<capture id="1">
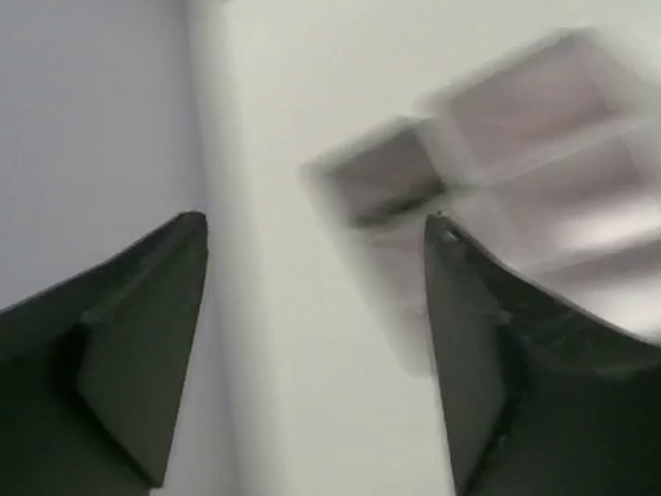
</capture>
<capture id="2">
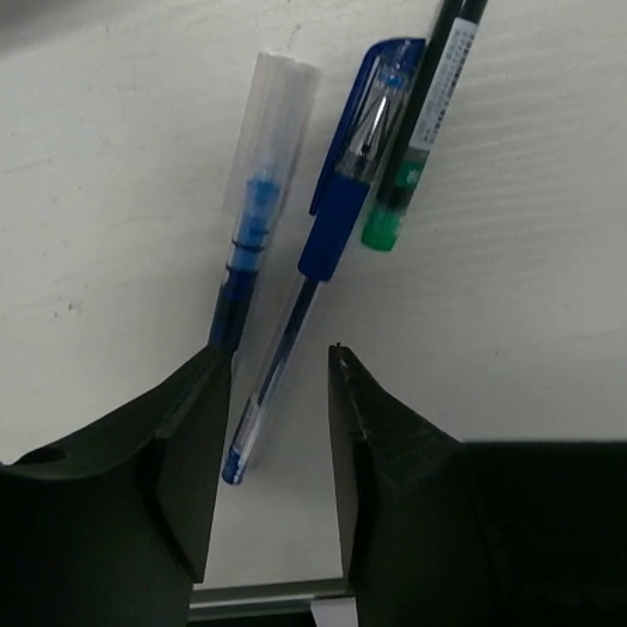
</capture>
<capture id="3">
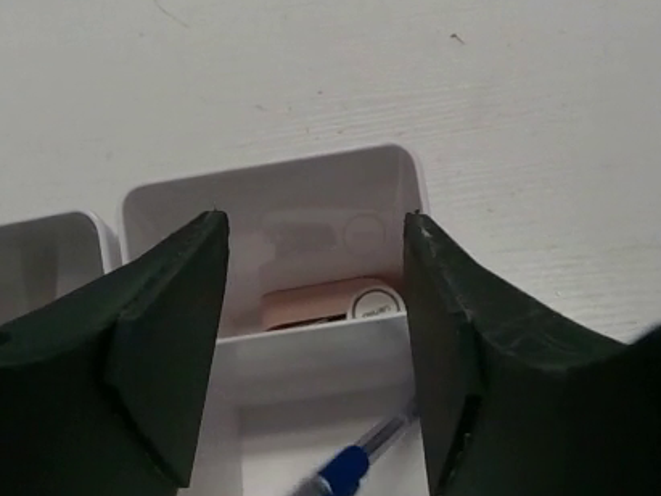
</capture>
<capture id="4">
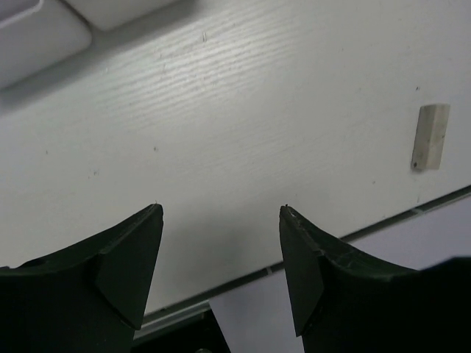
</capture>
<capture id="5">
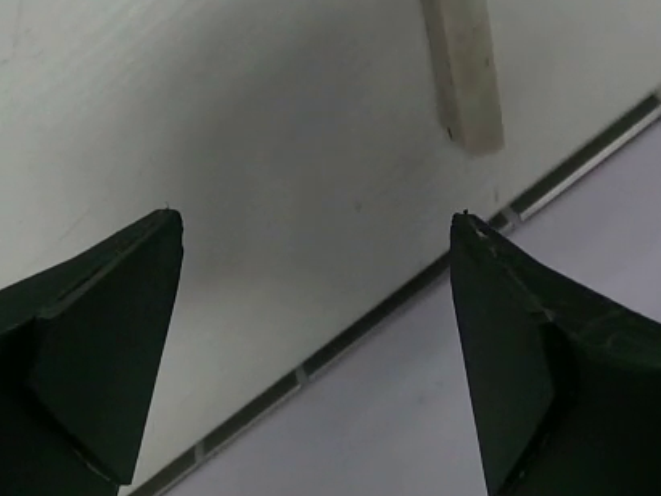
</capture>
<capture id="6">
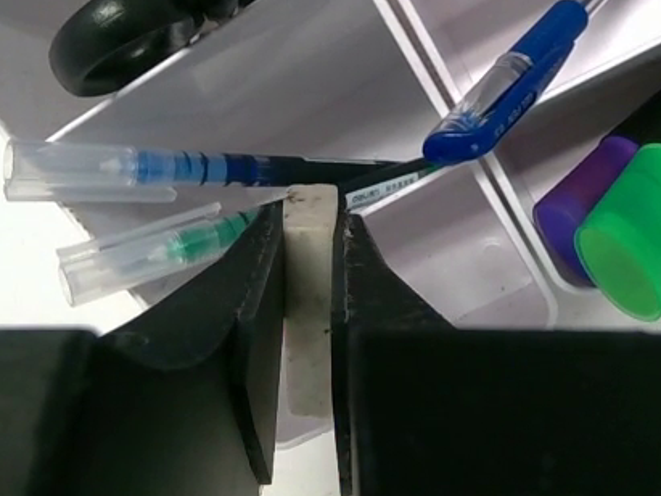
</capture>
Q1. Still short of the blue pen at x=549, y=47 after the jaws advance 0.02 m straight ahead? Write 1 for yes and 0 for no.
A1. 1

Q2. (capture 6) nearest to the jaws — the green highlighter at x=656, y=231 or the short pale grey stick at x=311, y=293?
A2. The short pale grey stick

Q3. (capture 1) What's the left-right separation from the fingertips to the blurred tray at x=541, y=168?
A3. Right by 0.120 m

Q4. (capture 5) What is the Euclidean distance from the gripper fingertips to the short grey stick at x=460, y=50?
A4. 0.059 m

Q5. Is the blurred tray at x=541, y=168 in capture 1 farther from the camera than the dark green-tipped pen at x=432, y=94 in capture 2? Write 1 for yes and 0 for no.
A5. 1

